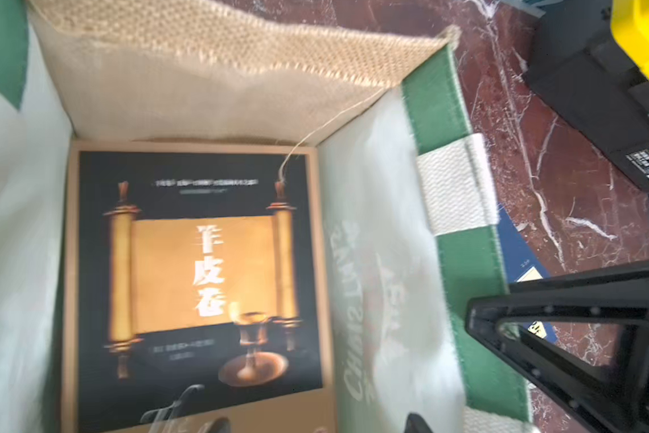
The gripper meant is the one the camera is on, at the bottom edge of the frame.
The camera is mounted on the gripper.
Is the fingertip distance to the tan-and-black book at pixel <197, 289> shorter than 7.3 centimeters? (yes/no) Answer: No
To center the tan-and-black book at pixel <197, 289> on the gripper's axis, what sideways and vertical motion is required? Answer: Left by 6.9 centimeters and down by 4.7 centimeters
